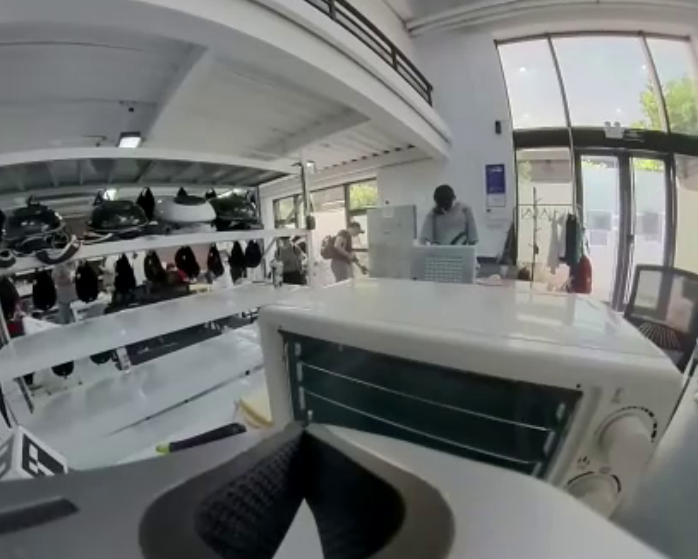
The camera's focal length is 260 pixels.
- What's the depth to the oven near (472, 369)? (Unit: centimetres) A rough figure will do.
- 20 cm.
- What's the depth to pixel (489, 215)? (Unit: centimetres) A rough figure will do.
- 399 cm.
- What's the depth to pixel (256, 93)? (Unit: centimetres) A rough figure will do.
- 230 cm.
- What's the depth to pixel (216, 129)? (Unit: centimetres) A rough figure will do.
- 286 cm.
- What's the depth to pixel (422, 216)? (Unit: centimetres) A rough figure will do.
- 462 cm.
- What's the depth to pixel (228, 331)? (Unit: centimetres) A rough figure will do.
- 206 cm.
